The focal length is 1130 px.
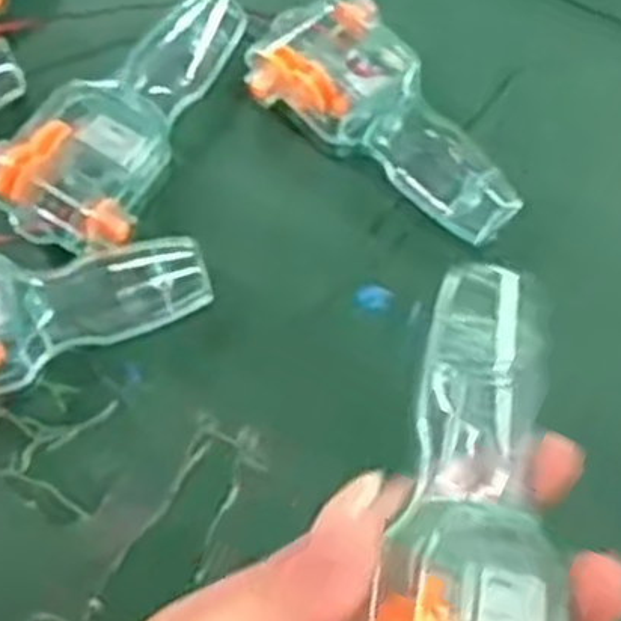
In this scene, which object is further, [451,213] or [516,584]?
[451,213]

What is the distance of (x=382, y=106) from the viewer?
44.8cm

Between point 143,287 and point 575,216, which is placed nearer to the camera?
point 143,287

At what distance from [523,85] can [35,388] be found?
0.233 metres

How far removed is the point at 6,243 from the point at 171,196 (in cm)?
6.6

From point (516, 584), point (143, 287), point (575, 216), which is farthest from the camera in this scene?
point (575, 216)

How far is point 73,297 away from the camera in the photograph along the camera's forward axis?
0.417m

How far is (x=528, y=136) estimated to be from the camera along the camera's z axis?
472 mm

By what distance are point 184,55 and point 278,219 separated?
0.079 m

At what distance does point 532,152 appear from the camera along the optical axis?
471 mm

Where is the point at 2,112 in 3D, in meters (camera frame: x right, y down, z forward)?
(-0.124, -0.080, 0.463)

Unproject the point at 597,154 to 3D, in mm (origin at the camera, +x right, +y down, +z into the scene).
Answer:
(121, -66, 468)

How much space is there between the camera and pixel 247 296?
43.9 cm

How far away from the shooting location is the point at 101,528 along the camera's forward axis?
40.8 centimetres

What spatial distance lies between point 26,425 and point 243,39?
17.7cm

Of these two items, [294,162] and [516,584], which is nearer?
[516,584]

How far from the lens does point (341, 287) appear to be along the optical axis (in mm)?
441

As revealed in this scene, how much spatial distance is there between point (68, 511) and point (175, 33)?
196mm

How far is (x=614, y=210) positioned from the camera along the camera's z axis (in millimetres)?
464

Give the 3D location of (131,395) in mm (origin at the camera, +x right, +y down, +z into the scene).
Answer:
(-66, 31, 426)

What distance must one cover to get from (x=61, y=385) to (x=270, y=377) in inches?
3.05

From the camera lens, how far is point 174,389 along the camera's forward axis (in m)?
0.425

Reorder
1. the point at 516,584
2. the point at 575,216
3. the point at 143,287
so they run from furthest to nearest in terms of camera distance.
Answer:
the point at 575,216 → the point at 143,287 → the point at 516,584
